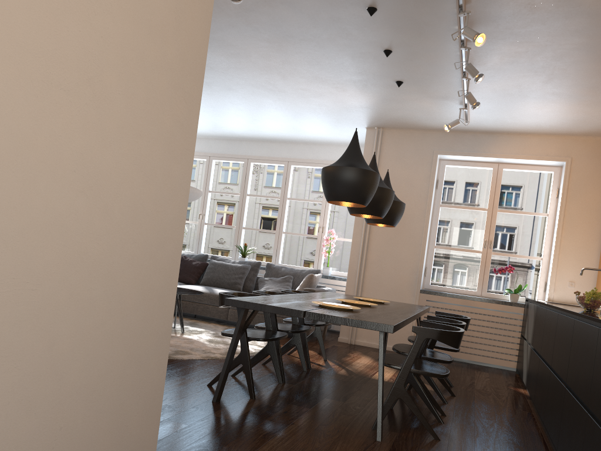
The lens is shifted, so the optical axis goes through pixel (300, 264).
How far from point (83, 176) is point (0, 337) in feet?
1.35

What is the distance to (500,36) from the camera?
378 cm

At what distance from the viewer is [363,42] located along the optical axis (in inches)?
165

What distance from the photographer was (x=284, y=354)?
5.30 m

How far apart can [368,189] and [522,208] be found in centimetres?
5459

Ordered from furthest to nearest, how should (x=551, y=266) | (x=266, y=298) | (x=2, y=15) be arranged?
(x=551, y=266), (x=266, y=298), (x=2, y=15)

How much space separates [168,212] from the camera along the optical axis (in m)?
1.60

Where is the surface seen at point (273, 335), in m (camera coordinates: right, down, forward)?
(-0.20, 0.52, 3.78)

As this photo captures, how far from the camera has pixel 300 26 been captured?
13.3 ft

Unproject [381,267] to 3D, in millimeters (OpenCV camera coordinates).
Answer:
(1031, 37, 6584)

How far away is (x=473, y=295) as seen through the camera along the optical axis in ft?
21.2

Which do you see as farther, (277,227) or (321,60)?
(277,227)

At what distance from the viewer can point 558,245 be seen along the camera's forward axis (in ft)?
19.5

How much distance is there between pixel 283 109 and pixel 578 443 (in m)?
4.99

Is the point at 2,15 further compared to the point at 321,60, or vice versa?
the point at 321,60

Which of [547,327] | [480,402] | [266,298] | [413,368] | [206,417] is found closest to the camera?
[206,417]

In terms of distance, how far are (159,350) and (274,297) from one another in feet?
7.40

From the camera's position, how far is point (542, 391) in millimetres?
3857

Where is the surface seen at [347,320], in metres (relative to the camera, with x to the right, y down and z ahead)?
(0.28, 0.33, 3.06)

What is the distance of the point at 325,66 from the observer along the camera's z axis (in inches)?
189

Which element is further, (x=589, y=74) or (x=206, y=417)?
(x=589, y=74)

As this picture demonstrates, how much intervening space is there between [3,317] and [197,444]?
170 cm

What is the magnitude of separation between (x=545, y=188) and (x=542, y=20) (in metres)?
54.4
